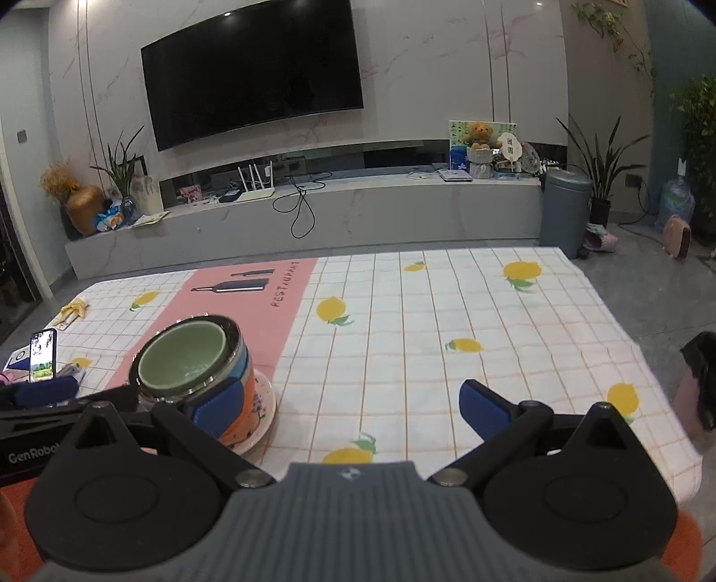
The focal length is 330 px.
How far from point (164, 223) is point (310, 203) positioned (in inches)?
33.51

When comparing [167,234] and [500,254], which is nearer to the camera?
[500,254]

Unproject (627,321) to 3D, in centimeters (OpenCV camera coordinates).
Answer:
(100.9, 7.2, 92.6)

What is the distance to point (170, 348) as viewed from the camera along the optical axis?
0.30 meters

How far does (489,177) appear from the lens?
1481mm

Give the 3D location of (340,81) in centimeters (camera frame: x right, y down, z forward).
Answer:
(-5.7, -103.4, 133.3)

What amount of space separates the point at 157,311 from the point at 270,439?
40.3cm

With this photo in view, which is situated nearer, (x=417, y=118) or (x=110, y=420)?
(x=110, y=420)

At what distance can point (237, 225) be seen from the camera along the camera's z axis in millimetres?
1611

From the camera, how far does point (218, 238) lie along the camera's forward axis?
1.66 m

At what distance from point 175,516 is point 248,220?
5.533 ft

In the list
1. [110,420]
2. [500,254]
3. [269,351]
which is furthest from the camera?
[500,254]

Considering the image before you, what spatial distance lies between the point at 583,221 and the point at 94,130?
2912 mm

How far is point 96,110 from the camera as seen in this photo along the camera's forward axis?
1.44 m

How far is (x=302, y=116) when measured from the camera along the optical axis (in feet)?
5.01

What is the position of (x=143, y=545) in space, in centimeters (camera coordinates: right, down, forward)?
(-3.2, 3.7, 3.3)

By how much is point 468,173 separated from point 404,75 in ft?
1.97

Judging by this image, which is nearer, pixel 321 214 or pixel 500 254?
pixel 500 254

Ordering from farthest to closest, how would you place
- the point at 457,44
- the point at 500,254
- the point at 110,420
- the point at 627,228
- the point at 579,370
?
the point at 627,228 → the point at 457,44 → the point at 500,254 → the point at 579,370 → the point at 110,420

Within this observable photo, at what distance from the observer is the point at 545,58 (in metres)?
1.21

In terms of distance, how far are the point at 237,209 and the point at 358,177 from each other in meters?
0.65

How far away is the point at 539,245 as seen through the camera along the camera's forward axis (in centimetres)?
148.5

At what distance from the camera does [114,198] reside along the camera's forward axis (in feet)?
5.80
